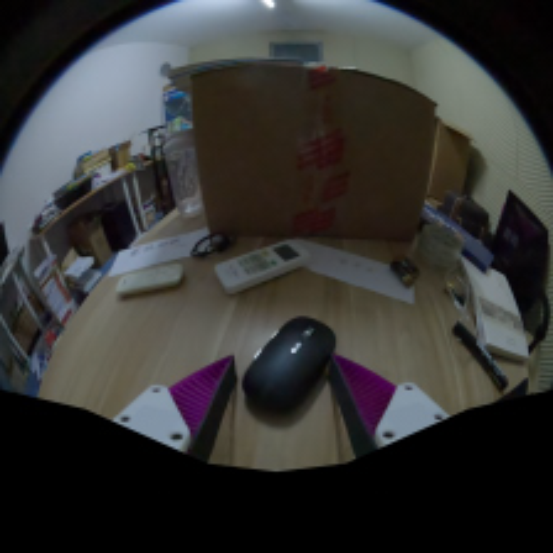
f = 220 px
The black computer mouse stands 0.031 m high.
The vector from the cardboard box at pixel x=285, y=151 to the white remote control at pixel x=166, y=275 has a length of 0.251 m.
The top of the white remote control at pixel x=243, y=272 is 0.019 m above the table.
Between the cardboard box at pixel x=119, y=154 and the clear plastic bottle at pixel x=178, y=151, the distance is 2.168 m.
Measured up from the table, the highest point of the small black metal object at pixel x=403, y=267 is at 0.016 m.
